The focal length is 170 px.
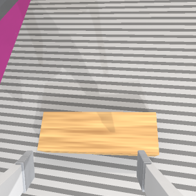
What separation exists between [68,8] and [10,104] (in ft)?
0.68

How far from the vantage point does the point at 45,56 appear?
0.29 meters

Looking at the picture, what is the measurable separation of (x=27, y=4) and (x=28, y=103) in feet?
0.72

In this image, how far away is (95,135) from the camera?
0.657ft

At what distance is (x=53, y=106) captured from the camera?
0.835 feet

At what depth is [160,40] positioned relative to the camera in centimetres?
27.3

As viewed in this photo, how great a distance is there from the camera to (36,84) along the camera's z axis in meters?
0.27

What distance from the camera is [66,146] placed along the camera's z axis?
200 millimetres

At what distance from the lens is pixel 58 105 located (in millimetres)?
254

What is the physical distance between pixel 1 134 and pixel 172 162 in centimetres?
23.8

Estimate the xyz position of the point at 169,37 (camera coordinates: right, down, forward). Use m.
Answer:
(0.113, -0.095, 0.272)

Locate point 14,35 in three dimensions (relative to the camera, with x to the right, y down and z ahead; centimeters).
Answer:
(-15.5, -11.5, 32.1)

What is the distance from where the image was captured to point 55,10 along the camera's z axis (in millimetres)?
331
